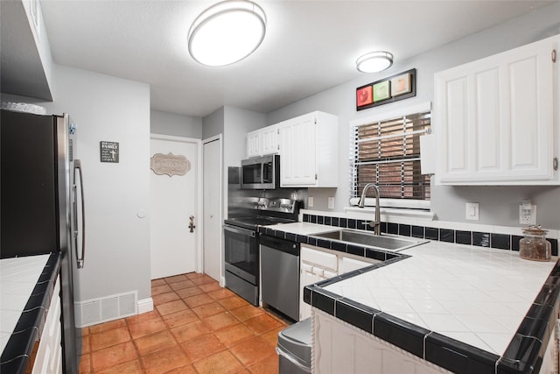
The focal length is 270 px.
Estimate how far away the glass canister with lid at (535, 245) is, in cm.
153.1
